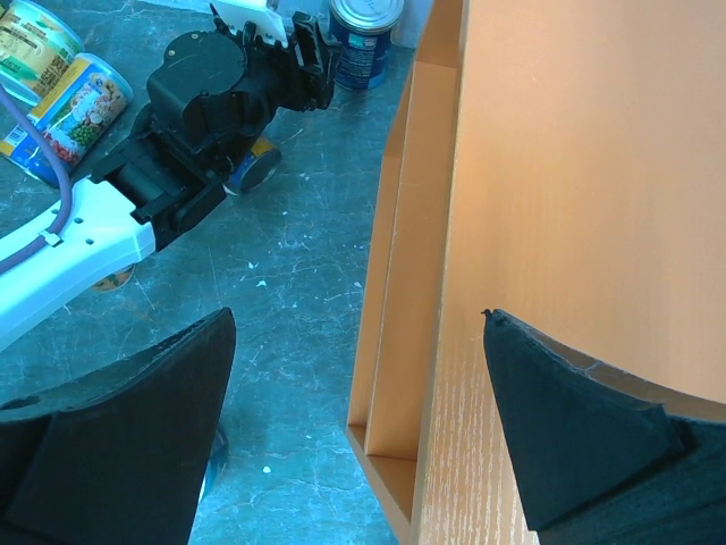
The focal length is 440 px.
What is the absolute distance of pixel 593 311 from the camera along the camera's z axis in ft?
0.590

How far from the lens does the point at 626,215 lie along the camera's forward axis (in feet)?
0.627

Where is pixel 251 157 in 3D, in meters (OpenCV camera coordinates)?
(-0.119, -0.124, 0.470)

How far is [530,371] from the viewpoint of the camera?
0.109m

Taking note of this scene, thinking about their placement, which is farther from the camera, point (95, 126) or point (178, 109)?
point (95, 126)

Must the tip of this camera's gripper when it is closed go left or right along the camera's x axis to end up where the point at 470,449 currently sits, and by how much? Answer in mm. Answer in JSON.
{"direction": "right", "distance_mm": 41}

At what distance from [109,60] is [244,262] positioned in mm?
315

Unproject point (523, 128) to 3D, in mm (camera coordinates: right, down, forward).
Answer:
(71, -64, 195)

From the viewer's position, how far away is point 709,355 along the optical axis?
181mm

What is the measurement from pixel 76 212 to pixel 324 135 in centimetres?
31.6

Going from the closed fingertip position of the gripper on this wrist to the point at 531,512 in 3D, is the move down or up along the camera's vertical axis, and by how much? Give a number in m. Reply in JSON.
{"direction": "down", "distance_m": 0.042}

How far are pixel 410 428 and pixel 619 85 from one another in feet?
0.792

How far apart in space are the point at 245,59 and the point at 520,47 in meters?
0.216

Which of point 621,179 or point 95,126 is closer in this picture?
point 621,179

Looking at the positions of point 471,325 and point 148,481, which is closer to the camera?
point 148,481

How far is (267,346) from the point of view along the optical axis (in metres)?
0.500

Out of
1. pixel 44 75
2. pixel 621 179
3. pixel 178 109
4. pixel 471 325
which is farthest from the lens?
pixel 44 75

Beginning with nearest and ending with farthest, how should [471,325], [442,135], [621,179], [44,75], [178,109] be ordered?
[471,325] → [621,179] → [178,109] → [442,135] → [44,75]

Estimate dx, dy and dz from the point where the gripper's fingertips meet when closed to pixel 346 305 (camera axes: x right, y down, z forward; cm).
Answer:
(-1.7, 2.1, 37.0)

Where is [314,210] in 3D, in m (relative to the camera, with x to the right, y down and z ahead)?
(-0.058, -0.077, 0.540)

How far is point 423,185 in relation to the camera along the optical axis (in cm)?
35.5

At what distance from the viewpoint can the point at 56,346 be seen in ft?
1.559

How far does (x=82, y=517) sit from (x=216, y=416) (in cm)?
6.0

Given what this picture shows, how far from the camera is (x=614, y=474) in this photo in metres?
0.073

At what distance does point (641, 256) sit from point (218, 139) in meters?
0.306

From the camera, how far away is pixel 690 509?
60 millimetres

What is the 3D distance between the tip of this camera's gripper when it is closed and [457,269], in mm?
52
